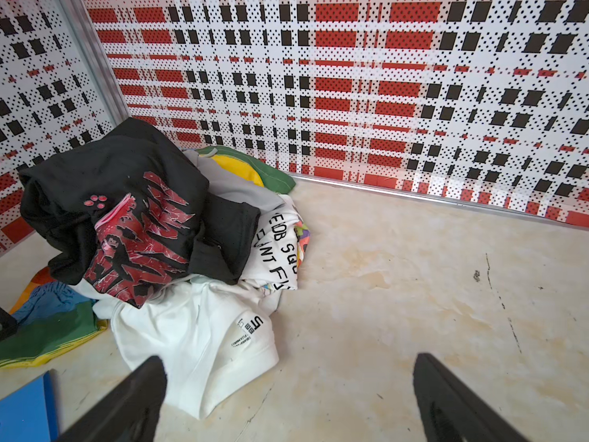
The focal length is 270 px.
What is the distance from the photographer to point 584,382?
0.28 m

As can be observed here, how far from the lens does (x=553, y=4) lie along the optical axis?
1.122 feet

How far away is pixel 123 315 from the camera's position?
300 mm

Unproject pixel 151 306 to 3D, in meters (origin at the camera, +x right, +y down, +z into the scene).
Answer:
(-0.160, 0.090, 0.297)

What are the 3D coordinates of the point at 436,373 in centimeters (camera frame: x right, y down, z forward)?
(4.3, 4.3, 8.1)

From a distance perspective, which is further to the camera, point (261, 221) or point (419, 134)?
point (419, 134)

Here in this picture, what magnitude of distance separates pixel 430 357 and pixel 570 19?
0.49 metres

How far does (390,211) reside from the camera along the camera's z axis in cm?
49.1

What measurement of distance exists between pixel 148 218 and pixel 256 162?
0.32 metres

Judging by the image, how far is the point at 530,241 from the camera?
1.405 feet

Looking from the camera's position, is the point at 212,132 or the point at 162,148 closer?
the point at 162,148

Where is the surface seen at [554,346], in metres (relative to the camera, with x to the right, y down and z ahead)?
(0.301, 0.136, 0.310)

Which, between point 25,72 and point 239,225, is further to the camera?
point 25,72

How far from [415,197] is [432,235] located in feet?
0.41

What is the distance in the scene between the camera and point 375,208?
49.5 centimetres

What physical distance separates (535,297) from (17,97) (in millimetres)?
902

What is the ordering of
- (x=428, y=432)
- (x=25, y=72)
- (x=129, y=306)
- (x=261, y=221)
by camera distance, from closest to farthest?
(x=428, y=432), (x=129, y=306), (x=261, y=221), (x=25, y=72)

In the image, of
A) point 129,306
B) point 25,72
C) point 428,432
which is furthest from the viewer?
point 25,72

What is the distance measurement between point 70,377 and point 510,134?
27.72 inches

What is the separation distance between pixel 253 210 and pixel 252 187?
3.5 centimetres

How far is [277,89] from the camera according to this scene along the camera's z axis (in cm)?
53.0

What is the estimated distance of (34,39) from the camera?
49.8 cm

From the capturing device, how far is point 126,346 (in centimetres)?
28.8
